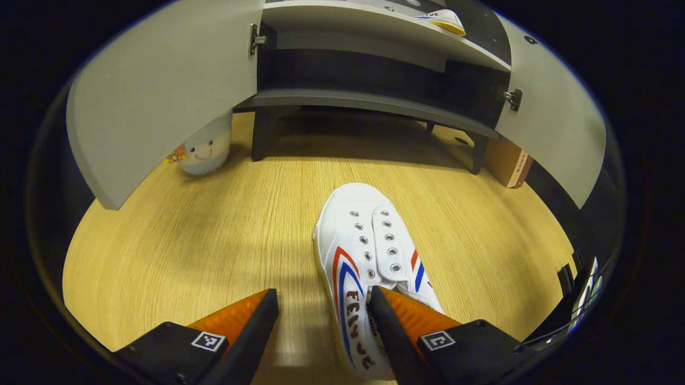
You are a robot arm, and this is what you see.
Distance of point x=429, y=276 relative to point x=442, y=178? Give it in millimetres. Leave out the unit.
227
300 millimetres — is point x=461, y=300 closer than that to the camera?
yep
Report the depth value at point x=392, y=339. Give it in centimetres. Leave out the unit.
8
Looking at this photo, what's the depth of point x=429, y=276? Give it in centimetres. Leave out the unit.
18
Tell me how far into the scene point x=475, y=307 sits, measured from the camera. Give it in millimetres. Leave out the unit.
150
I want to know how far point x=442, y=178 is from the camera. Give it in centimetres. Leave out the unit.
34
